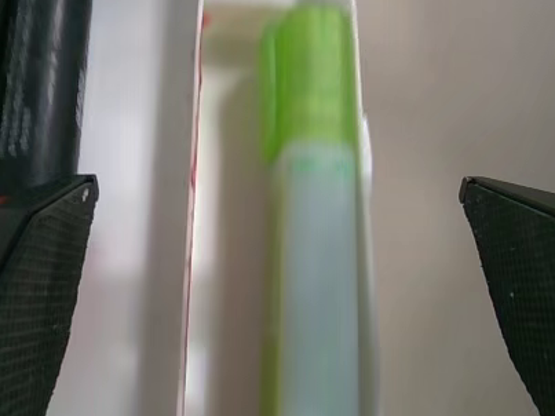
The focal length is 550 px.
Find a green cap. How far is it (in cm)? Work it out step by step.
Pixel: (307, 65)
Edge pixels: (260, 83), (354, 80)
Size in pixels = √((354 − 260)² + (83 − 80)²) = 94 px
Physical size ≈ 2.5 cm
Depth = focal length × physical size / size in pixels = 550 × 2.5 / 94 = 14.6 cm
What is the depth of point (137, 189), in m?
0.14
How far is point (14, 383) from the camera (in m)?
0.07
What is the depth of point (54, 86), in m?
0.13
